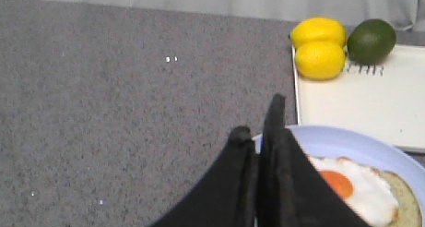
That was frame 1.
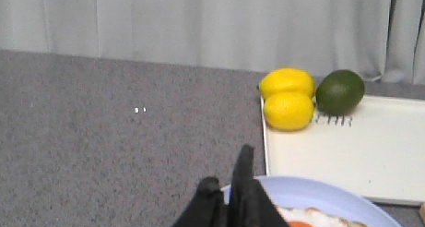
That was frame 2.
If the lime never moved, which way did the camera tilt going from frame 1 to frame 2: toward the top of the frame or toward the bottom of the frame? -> toward the top of the frame
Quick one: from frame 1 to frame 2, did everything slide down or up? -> down
